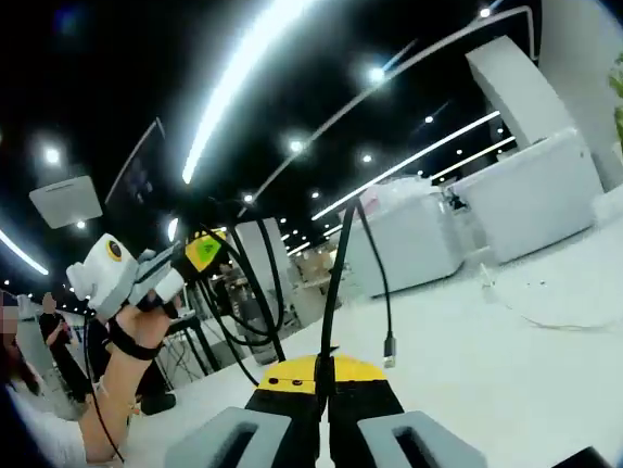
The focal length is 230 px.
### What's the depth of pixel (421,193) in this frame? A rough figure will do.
0.6 m

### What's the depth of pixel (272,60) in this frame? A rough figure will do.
1.9 m

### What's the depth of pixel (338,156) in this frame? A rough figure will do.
4.3 m

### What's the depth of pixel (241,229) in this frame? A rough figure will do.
5.3 m

